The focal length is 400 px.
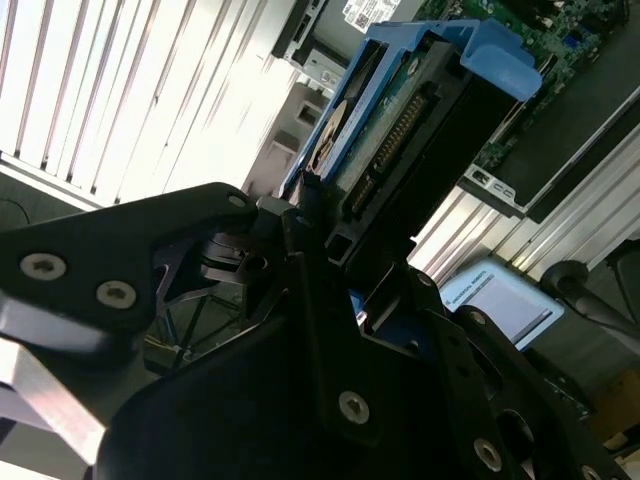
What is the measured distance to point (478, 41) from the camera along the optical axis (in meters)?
0.10

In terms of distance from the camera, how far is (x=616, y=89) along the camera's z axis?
1.399 ft

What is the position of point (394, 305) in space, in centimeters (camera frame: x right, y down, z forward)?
(2.3, 2.0, 11.9)

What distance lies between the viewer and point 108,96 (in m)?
0.57

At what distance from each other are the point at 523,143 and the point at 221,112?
435mm

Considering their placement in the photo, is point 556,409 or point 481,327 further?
point 481,327

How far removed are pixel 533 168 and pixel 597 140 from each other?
82 millimetres

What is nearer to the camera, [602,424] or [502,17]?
[502,17]

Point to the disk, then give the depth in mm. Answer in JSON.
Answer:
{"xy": [400, 120], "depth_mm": 116}

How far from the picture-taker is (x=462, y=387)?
82mm

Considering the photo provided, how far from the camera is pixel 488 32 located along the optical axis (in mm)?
100

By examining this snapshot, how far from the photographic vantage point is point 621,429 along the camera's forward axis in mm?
1883

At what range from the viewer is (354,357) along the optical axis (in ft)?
0.25

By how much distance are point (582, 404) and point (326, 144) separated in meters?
2.42

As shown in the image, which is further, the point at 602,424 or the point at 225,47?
the point at 602,424

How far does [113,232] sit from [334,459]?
6.0 centimetres

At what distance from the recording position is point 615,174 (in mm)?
620

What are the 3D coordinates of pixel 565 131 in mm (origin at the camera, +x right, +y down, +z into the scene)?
(298, -129, 474)
